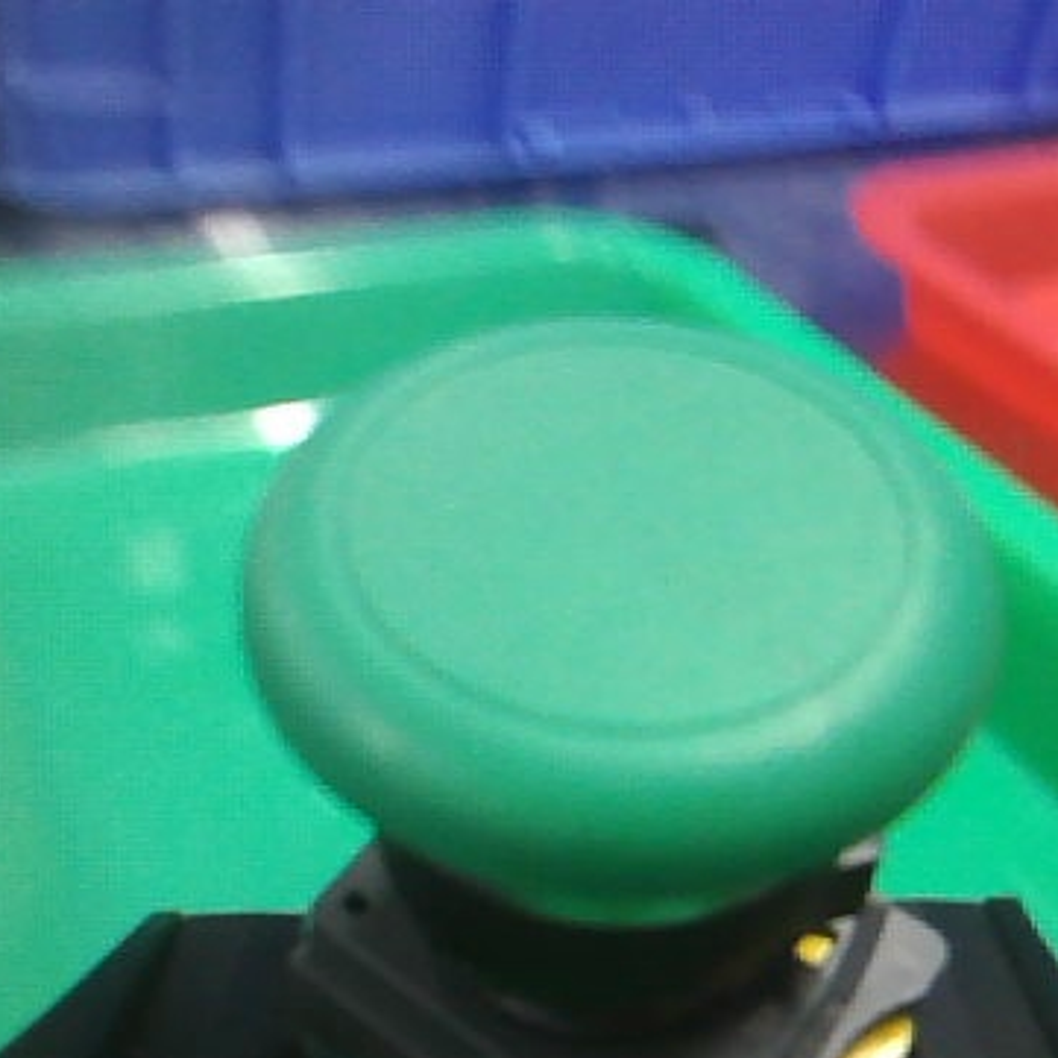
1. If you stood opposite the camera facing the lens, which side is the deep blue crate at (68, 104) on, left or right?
right
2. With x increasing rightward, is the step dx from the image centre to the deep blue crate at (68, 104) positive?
no
